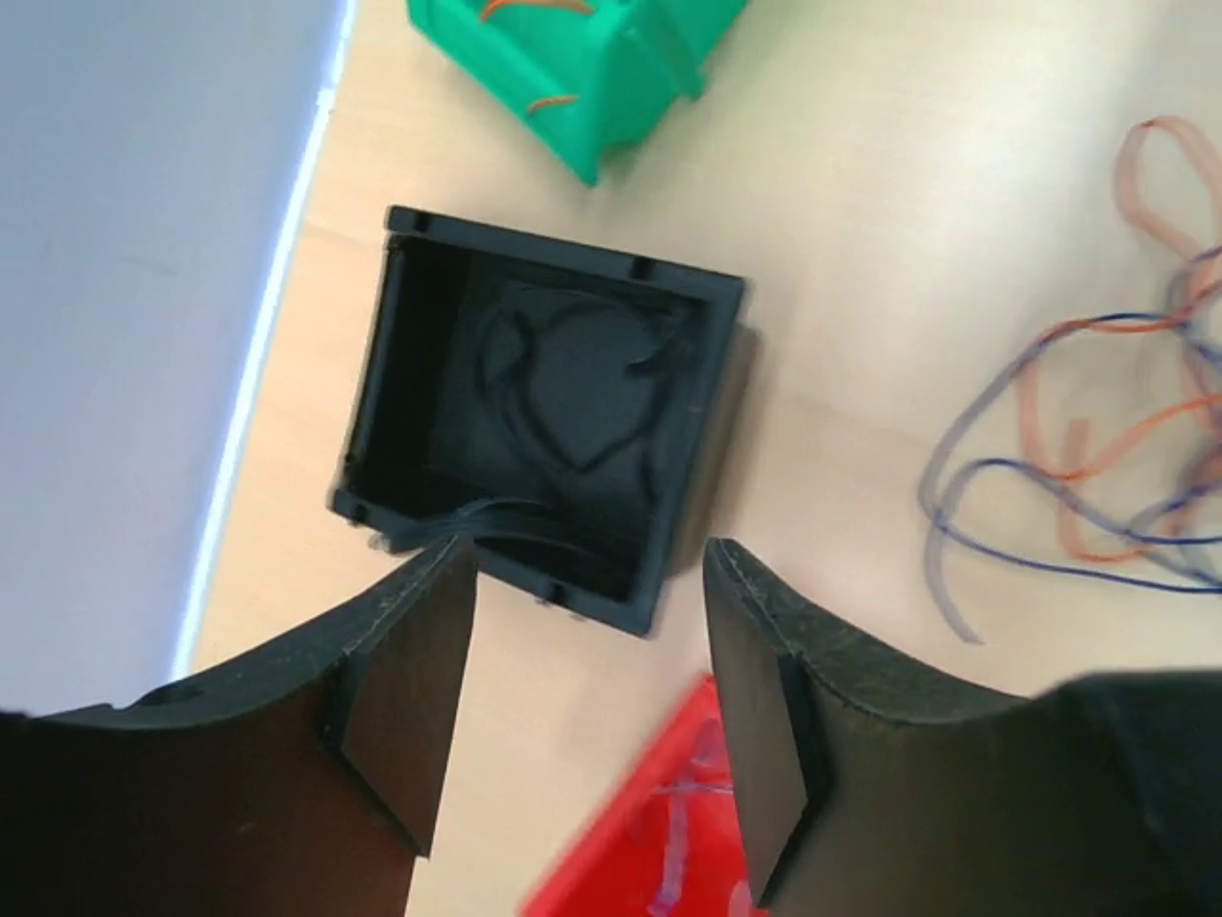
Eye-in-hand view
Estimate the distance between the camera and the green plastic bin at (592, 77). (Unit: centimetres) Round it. 25
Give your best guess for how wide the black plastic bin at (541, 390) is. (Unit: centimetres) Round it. 12
